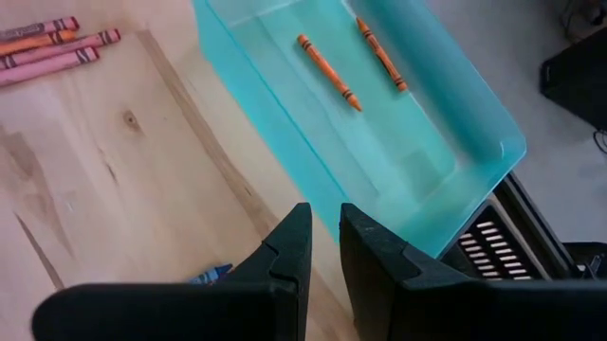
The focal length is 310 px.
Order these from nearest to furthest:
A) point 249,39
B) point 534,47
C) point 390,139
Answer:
point 249,39, point 390,139, point 534,47

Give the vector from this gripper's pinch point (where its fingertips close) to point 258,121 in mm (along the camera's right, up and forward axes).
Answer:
(-45, 55, 136)

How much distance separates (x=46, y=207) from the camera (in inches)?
7.55

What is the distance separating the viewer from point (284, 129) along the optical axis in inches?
8.22

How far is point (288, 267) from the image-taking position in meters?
0.063

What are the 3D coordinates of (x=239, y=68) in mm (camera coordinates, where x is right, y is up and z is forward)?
(-43, 69, 212)

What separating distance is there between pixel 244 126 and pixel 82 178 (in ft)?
0.387

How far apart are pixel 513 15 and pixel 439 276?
263.3cm

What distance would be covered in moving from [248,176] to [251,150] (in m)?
0.023

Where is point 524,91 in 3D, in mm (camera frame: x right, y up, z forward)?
(1357, 466, 1851)

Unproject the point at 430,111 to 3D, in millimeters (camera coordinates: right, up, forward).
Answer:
(136, 60, 325)

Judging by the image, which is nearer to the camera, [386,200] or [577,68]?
[386,200]

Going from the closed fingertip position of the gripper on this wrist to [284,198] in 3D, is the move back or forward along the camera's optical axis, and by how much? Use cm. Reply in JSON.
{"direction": "forward", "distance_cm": 13.8}

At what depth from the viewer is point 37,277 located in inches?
7.12

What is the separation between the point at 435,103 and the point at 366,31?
0.105m

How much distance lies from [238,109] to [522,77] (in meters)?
2.212

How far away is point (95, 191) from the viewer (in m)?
0.203

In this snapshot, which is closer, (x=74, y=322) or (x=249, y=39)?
(x=74, y=322)

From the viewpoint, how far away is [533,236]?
0.316 m

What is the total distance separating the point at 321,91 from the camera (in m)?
0.289

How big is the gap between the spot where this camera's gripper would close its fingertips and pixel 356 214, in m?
0.016

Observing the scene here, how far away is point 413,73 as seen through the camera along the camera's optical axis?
0.326m

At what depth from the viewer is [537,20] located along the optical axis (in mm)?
2121

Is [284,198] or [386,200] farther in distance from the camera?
[386,200]

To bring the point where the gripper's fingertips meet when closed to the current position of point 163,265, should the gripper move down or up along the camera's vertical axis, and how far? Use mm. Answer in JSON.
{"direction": "down", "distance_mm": 47}

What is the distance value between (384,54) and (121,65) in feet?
0.792

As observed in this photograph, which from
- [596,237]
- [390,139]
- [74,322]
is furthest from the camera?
[596,237]
